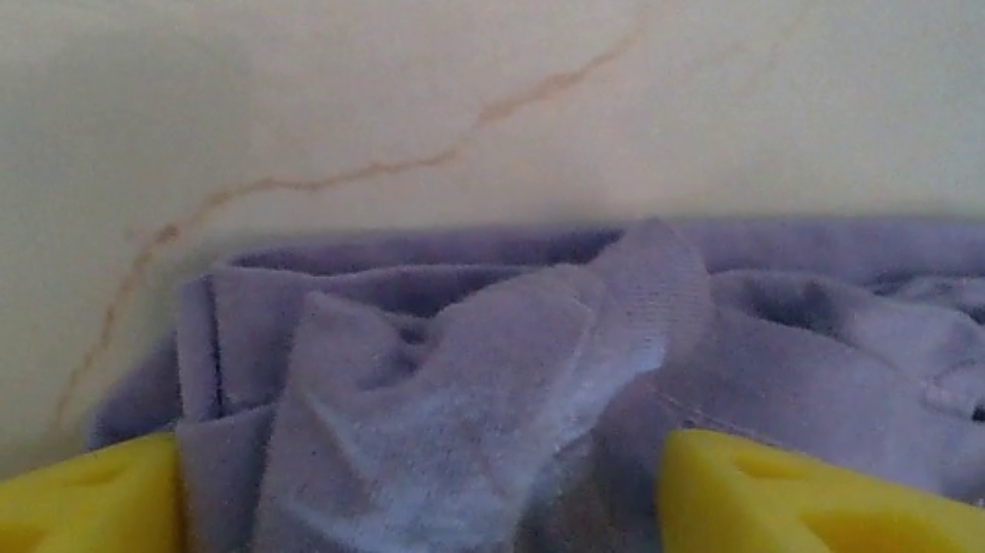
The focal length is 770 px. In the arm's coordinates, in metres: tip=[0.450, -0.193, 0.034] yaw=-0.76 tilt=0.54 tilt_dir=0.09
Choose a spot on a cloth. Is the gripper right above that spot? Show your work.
Cloth: at (423, 421)
Going straight down, the gripper lands at: (430, 470)
Error right in the picture ≈ -0.006 m
Error up in the picture ≈ 0.011 m
Picture right, in the arm's axes = (cos(yaw), sin(yaw)) = (cos(-0.76), sin(-0.76)) = (0.725, -0.689)
Picture up, in the arm's axes = (-sin(yaw), cos(yaw)) = (0.689, 0.725)
Move = error right × picture right + error up × picture up = -0.006 × (0.725, -0.689) + 0.011 × (0.689, 0.725) = (0.003, 0.012) m
Goal = tip + move = (0.450, -0.193) + (0.003, 0.012) = (0.453, -0.181) m
Length of the move = √(0.003² + 0.012²) = 0.012 m
Lined up (within 0.02 m)? 0.012 < 0.02, so yes
